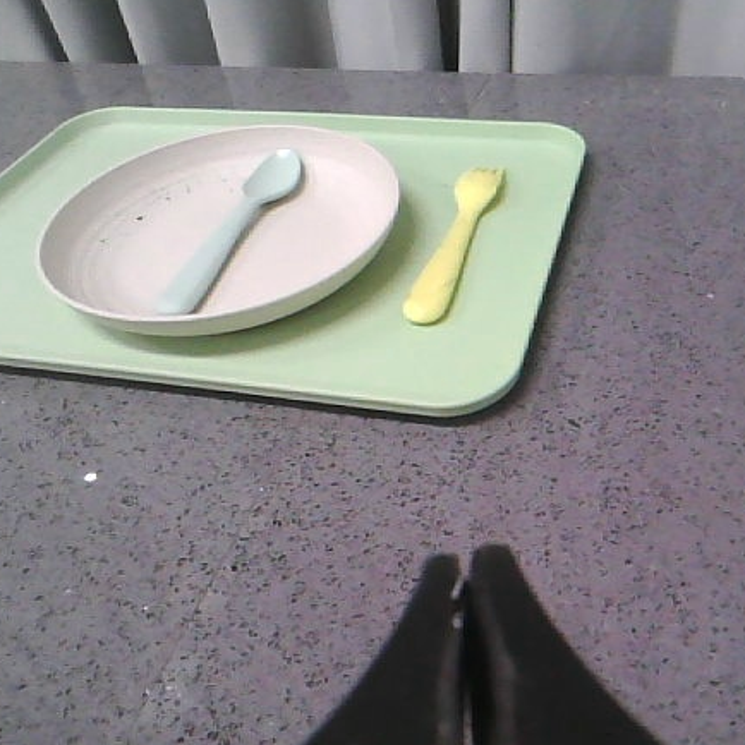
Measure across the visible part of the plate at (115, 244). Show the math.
Actual span ≈ 19.3 cm
Edge pixels: (39, 272), (399, 192)
Span in the image = √((399 - 39)² + (272 - 192)²) = 369 px
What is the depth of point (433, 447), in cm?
36.6
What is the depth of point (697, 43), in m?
0.618
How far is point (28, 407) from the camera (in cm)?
40.9
